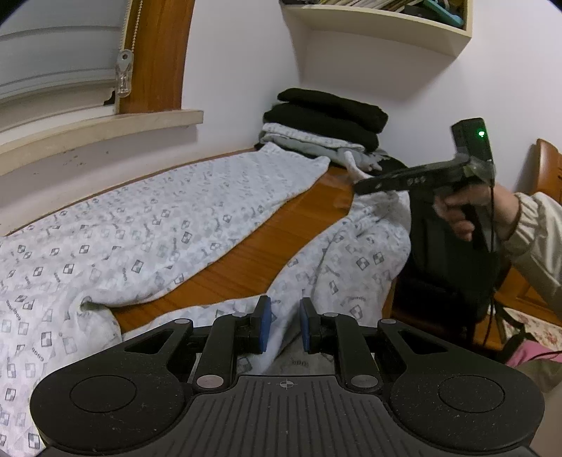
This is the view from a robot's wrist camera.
point (x=115, y=193) camera distance ... 12.6 inches.
point (x=143, y=292) camera distance ... 6.7 inches.
point (x=173, y=411) camera distance ... 1.8 inches.
point (x=198, y=25) camera distance ... 14.2 inches.
point (x=201, y=53) camera distance ... 16.1 inches.
point (x=339, y=350) camera distance ... 3.0 inches.
measured depth of point (x=211, y=77) ... 18.4 inches.
